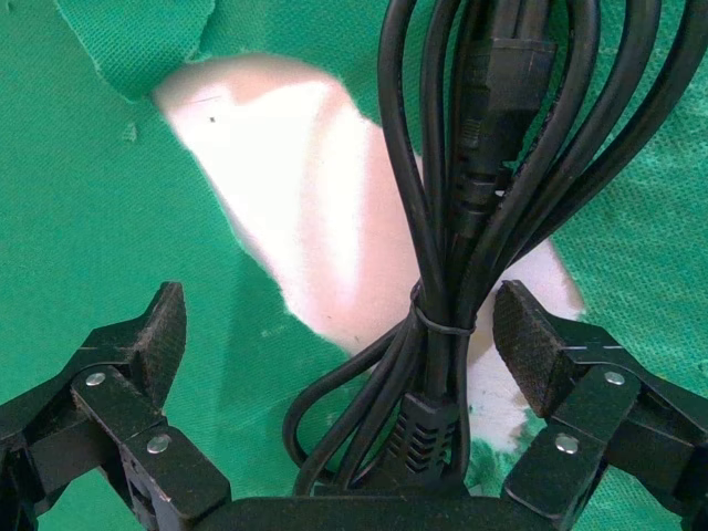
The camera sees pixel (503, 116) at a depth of 120 mm.
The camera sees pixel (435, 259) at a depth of 135 mm.
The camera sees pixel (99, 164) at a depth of 197 mm.
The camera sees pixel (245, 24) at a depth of 160 mm.
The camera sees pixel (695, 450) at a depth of 100 mm.
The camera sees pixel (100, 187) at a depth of 202 mm.
